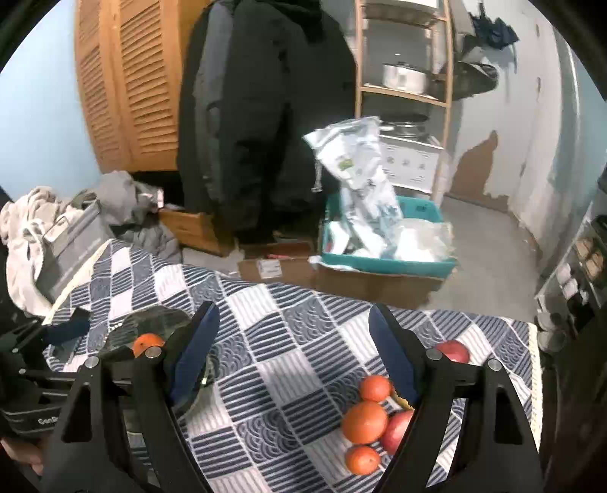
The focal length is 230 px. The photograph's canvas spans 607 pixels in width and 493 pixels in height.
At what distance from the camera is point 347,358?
339 millimetres

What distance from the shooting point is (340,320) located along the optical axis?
1.230 feet

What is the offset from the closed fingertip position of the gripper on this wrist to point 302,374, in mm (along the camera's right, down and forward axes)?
(13, 161, 192)

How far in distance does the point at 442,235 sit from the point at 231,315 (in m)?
0.488

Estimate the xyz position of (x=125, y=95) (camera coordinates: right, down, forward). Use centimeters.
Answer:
(-65.2, -58.2, 58.7)

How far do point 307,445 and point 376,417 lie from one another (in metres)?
0.106

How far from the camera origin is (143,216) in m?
0.836

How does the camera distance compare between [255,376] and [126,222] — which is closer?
[255,376]

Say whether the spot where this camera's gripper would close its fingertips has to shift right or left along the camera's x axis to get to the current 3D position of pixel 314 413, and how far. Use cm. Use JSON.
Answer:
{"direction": "right", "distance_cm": 2.9}

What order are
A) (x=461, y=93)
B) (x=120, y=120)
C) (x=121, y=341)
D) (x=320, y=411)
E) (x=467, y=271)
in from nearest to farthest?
(x=320, y=411) < (x=121, y=341) < (x=461, y=93) < (x=120, y=120) < (x=467, y=271)

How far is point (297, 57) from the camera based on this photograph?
451mm

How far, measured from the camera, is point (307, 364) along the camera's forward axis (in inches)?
13.10

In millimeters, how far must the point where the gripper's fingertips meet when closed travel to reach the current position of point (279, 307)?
275

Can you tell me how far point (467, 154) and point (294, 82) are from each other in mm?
1372

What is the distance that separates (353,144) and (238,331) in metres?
0.490

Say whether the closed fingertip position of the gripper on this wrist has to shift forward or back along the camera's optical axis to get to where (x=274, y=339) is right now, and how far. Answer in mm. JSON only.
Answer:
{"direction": "forward", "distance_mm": 226}

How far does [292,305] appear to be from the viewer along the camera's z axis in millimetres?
403

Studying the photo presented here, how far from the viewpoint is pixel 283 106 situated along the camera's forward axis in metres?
0.504

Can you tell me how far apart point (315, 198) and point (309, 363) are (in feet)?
1.459

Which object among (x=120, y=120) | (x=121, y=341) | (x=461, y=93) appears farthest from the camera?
(x=120, y=120)

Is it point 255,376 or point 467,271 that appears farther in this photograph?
point 467,271

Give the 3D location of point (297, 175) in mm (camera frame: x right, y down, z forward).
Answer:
(12, -195, 633)

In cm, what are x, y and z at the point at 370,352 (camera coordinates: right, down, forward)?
(12.7, 17.7, 34.2)

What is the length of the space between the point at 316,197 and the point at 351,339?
0.409m

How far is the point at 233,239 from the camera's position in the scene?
1034 millimetres

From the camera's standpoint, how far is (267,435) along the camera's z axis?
24.5cm

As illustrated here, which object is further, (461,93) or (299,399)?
(461,93)
